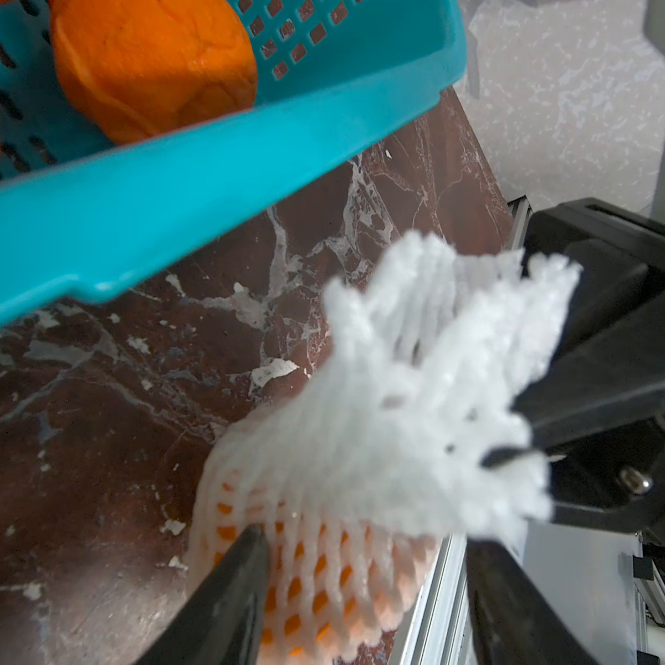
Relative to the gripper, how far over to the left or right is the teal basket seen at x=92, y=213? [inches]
It comes to 1.5 in to the left.
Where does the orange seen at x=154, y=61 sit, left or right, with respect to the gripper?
It's left for the orange seen at x=154, y=61.
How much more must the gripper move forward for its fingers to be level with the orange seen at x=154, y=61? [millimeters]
I'd say 71 mm.
